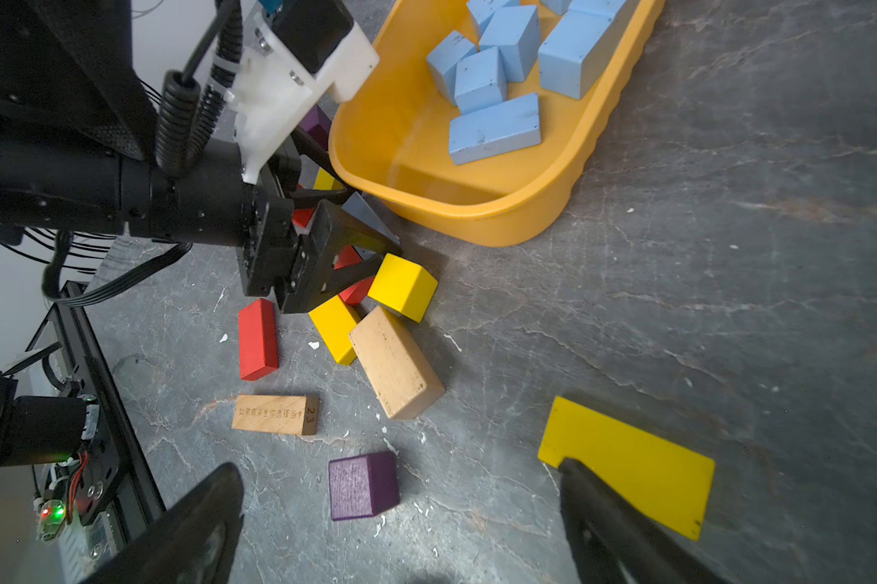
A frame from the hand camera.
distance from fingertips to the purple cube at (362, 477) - 98 mm
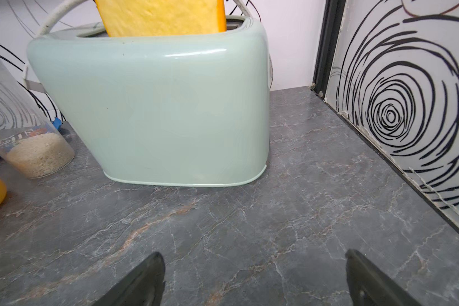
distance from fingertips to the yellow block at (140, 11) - 201 mm
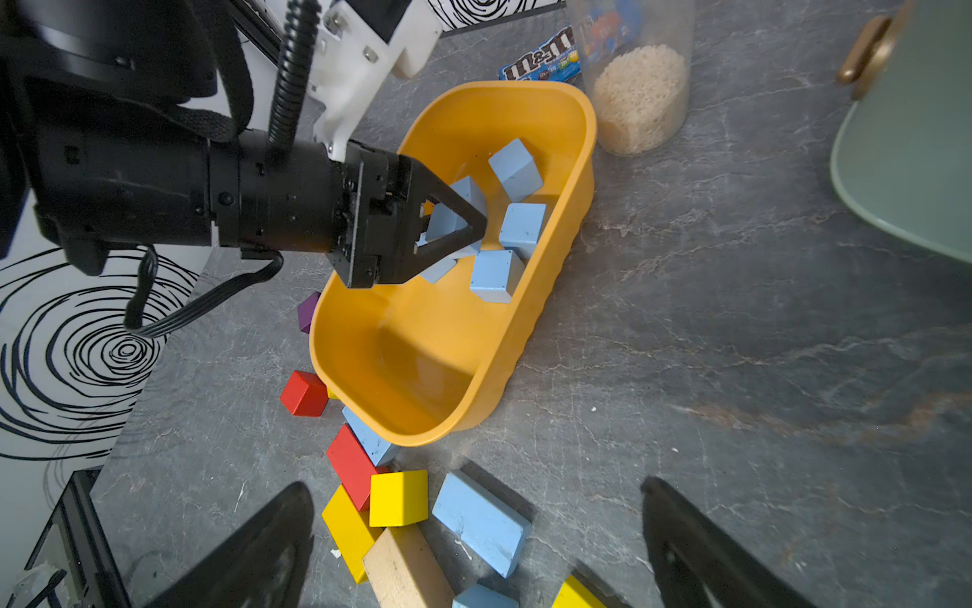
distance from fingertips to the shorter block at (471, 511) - 143 mm
